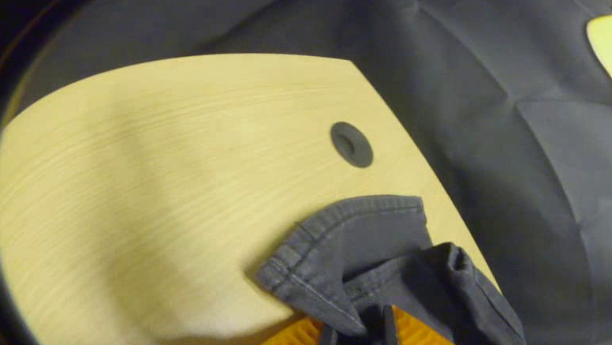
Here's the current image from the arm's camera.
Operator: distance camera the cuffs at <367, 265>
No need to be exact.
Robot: approx. 6 inches
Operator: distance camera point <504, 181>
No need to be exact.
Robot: approx. 17 inches
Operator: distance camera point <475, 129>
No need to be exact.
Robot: approx. 18 inches
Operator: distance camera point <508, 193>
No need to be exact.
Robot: approx. 17 inches
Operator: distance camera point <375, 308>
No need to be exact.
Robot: approx. 5 inches
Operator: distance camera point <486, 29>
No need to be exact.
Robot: approx. 16 inches
